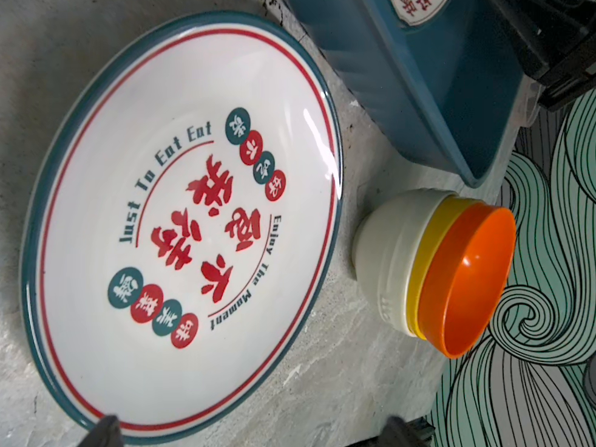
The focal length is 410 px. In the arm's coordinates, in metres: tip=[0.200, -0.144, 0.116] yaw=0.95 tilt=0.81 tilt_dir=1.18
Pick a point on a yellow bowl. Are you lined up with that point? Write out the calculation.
Yellow bowl: at (451, 207)
Where the gripper would land, going straight down: (65, 287)
Offset right in the picture ≈ 0.251 m
Offset up in the picture ≈ -0.015 m (measured parallel to the ground, though from here the point appears above the landing spot)
Picture right, in the arm's axes = (cos(yaw), sin(yaw)) = (cos(0.95), sin(0.95)) = (0.582, 0.813)
Picture up, in the arm's axes = (-sin(yaw), cos(yaw)) = (-0.813, 0.582)
Move = offset right × picture right + offset up × picture up = 0.251 × (0.582, 0.813) + (-0.015) × (-0.813, 0.582) = (0.158, 0.195) m
Target = tip + move = (0.200, -0.144) + (0.158, 0.195) = (0.358, 0.051) m
Distance to move = √(0.158² + 0.195²) = 0.251 m
Lined up (within 0.02 m)? 0.251 ≥ 0.02, so no
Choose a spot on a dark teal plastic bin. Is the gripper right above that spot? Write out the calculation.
Dark teal plastic bin: at (427, 101)
Where the gripper would land, going straight down: (65, 287)
Offset right in the picture ≈ 0.178 m
Offset up in the picture ≈ 0.060 m
Picture right, in the arm's axes = (cos(yaw), sin(yaw)) = (cos(0.95), sin(0.95)) = (0.582, 0.813)
Picture up, in the arm's axes = (-sin(yaw), cos(yaw)) = (-0.813, 0.582)
Move = offset right × picture right + offset up × picture up = 0.178 × (0.582, 0.813) + 0.060 × (-0.813, 0.582) = (0.055, 0.180) m
Target = tip + move = (0.200, -0.144) + (0.055, 0.180) = (0.255, 0.036) m
Distance to move = √(0.055² + 0.180²) = 0.188 m
Lined up (within 0.02 m)? 0.188 ≥ 0.02, so no
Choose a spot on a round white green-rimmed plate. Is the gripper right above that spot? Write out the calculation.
Round white green-rimmed plate: at (184, 207)
Where the gripper would land, going straight down: (65, 287)
Offset right in the picture ≈ 0.065 m
Offset up in the picture ≈ 0.014 m
Picture right, in the arm's axes = (cos(yaw), sin(yaw)) = (cos(0.95), sin(0.95)) = (0.582, 0.813)
Picture up, in the arm's axes = (-sin(yaw), cos(yaw)) = (-0.813, 0.582)
Move = offset right × picture right + offset up × picture up = 0.065 × (0.582, 0.813) + 0.014 × (-0.813, 0.582) = (0.026, 0.061) m
Target = tip + move = (0.200, -0.144) + (0.026, 0.061) = (0.226, -0.083) m
Distance to move = √(0.026² + 0.061²) = 0.066 m
Lined up (within 0.02 m)? 0.066 ≥ 0.02, so no
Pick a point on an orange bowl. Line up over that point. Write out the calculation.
Orange bowl: at (468, 316)
Where the gripper would land, going straight down: (65, 287)
Offset right in the picture ≈ 0.283 m
Offset up in the picture ≈ -0.106 m
Picture right, in the arm's axes = (cos(yaw), sin(yaw)) = (cos(0.95), sin(0.95)) = (0.582, 0.813)
Picture up, in the arm's axes = (-sin(yaw), cos(yaw)) = (-0.813, 0.582)
Move = offset right × picture right + offset up × picture up = 0.283 × (0.582, 0.813) + (-0.106) × (-0.813, 0.582) = (0.251, 0.168) m
Target = tip + move = (0.200, -0.144) + (0.251, 0.168) = (0.451, 0.024) m
Distance to move = √(0.251² + 0.168²) = 0.302 m
Already lined up (within 0.02 m)? 0.302 ≥ 0.02, so no
